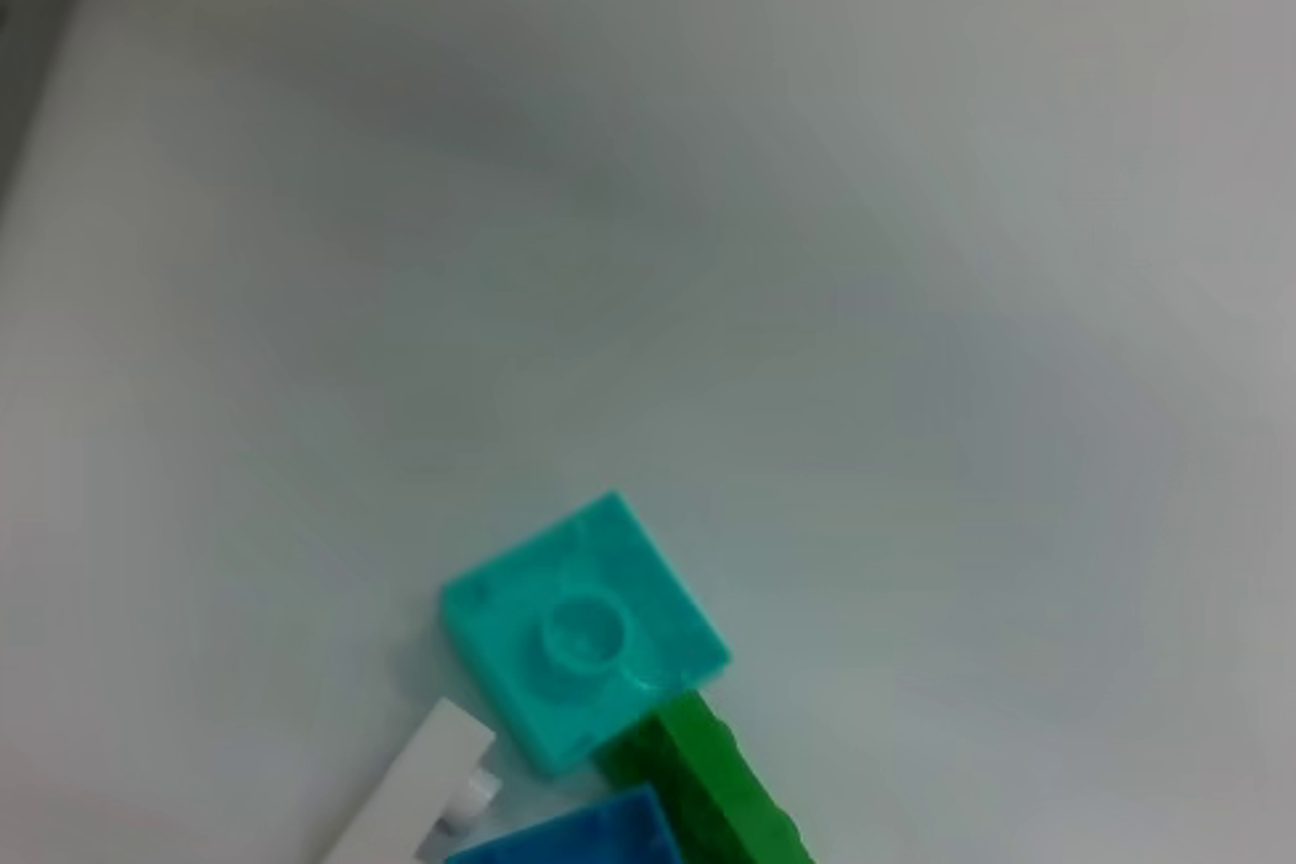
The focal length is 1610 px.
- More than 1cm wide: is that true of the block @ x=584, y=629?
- Yes.
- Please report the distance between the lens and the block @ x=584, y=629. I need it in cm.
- Around 23.7cm.
